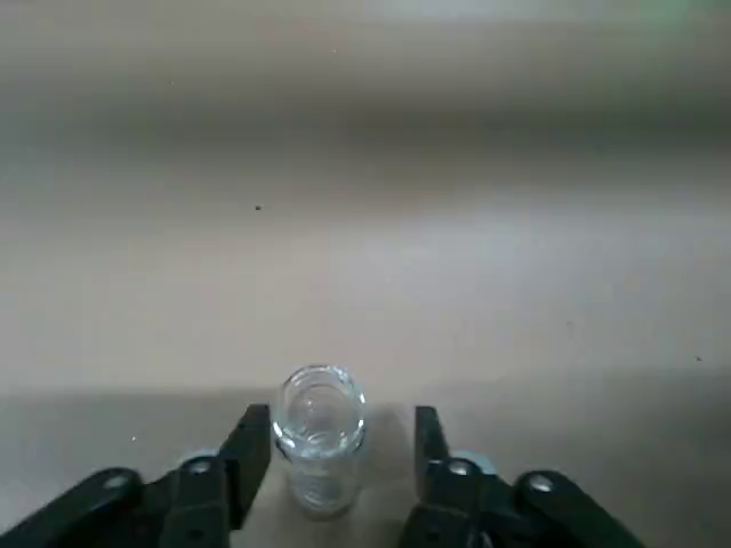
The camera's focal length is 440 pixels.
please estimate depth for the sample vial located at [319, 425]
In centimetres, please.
~12.7 centimetres

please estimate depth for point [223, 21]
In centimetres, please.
~36.2 centimetres

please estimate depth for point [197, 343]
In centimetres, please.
~19.8 centimetres

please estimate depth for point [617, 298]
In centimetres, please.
~22.0 centimetres

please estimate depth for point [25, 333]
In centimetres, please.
~19.8 centimetres

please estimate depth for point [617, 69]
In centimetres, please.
~34.2 centimetres

